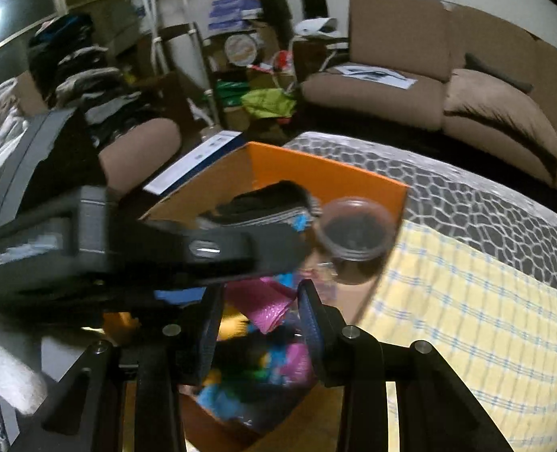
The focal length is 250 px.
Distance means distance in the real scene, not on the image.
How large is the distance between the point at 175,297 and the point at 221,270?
0.082m

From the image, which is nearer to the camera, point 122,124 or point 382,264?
point 382,264

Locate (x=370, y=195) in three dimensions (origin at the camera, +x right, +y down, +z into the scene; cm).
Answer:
(10.7, -3.5, 27.2)

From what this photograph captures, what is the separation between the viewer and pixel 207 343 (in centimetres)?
7.6

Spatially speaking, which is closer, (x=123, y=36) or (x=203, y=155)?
(x=203, y=155)

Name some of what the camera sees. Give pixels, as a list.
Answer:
- grey pebble-pattern cover [487,202]
- yellow checked cloth [468,334]
- brown sofa [447,74]

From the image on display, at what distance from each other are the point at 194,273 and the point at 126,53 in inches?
53.04

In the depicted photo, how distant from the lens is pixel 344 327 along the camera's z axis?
8.0cm

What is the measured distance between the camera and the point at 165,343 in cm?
6.6

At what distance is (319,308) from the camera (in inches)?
3.70

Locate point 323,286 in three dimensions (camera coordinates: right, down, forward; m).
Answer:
(0.043, 0.057, 0.227)

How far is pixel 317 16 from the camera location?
1.157 m

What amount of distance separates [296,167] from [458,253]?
25.7 cm

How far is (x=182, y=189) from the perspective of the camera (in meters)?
0.291

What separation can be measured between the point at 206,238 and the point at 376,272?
238 millimetres

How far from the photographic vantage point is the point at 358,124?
3.004ft

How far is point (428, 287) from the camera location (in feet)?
0.815

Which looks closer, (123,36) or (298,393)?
(298,393)
